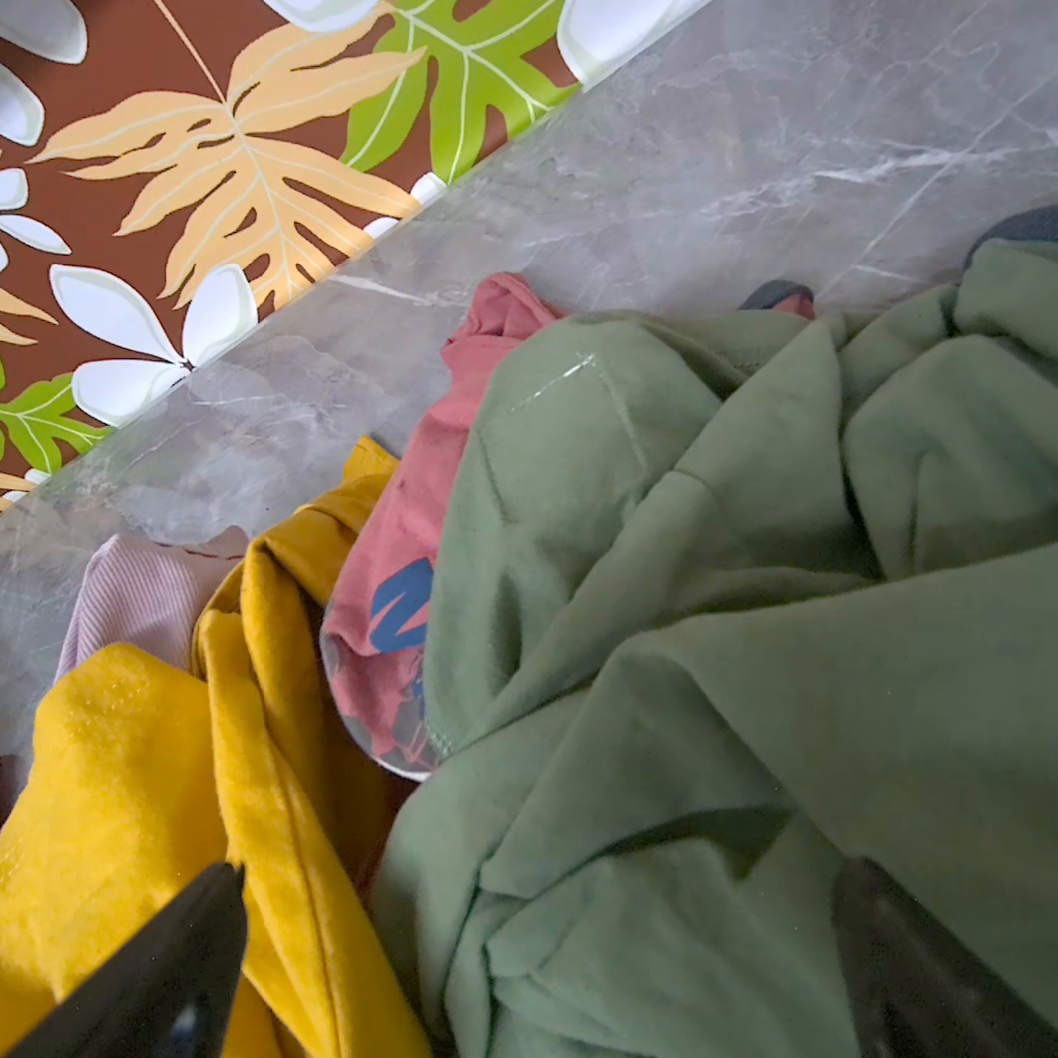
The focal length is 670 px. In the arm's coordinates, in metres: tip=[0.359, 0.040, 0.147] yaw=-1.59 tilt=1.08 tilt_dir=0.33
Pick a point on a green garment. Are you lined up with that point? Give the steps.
Green garment: at (1009, 591)
Going straight down, the gripper lands at: (660, 906)
Offset right in the picture: about 0.069 m
Offset up in the picture: about 0.042 m
Picture right, in the arm's axes = (cos(yaw), sin(yaw)) = (cos(-1.59), sin(-1.59)) = (-0.019, -1.000)
Picture up, in the arm's axes = (-sin(yaw), cos(yaw)) = (1.000, -0.019)
Move = offset right * picture right + offset up * picture up = 0.069 * (-0.019, -1.000) + 0.042 * (1.000, -0.019) = (0.041, -0.070) m
Goal = tip + move = (0.359, 0.040) + (0.041, -0.070) = (0.400, -0.030) m
Length of the move = sqrt(0.041^2 + (-0.070)^2) = 0.081 m
Lined up (within 0.02 m)? 0.081 >= 0.02, so no
